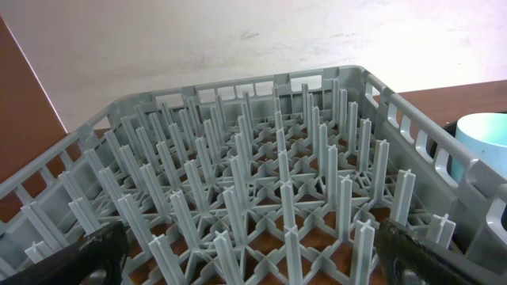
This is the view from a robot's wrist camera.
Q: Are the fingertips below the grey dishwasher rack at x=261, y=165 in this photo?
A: Yes.
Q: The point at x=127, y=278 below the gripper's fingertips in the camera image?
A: Yes.
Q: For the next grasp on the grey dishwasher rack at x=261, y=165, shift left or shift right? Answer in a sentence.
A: With respect to the fingers, the grey dishwasher rack at x=261, y=165 is located on the right.
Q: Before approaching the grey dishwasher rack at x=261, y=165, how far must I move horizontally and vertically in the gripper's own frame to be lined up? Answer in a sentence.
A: The sideways and vertical offset from the gripper's axis to the grey dishwasher rack at x=261, y=165 is 1.1 cm to the right and 13.1 cm down.
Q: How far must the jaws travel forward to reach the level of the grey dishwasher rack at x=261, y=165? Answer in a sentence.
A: Measured along the approach axis, the fingertips are short of the grey dishwasher rack at x=261, y=165 by 26.6 cm.
